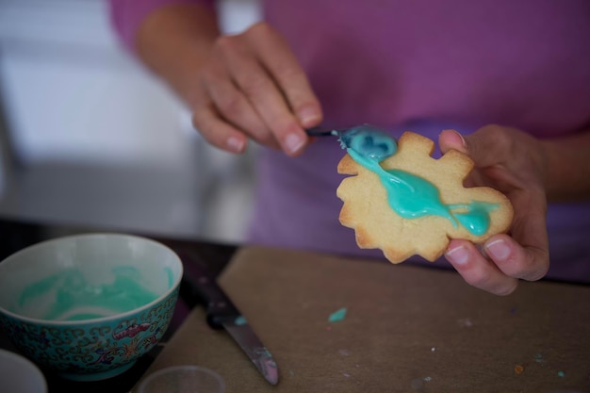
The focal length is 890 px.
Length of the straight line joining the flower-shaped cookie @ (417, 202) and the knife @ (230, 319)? ~13.7 centimetres
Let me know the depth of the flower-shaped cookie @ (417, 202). ~49.7 centimetres
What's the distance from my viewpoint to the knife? ~54.3 centimetres
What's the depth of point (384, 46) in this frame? ~66.6 centimetres
